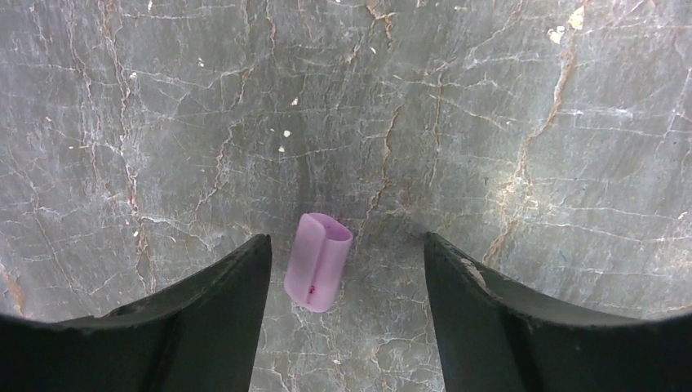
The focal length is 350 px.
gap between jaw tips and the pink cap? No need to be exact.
2 cm.

